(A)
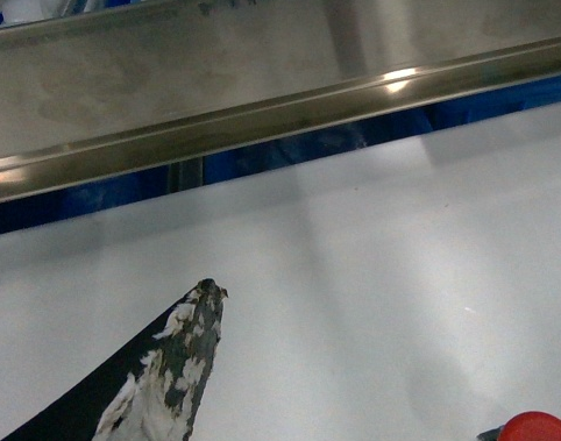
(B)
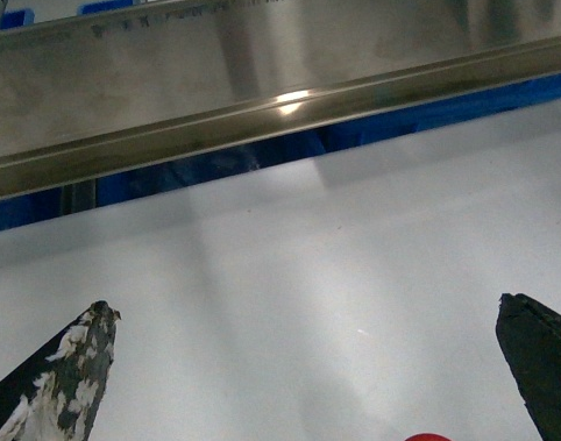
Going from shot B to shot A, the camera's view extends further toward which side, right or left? Left
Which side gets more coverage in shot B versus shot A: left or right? Right
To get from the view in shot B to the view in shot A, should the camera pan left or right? Left
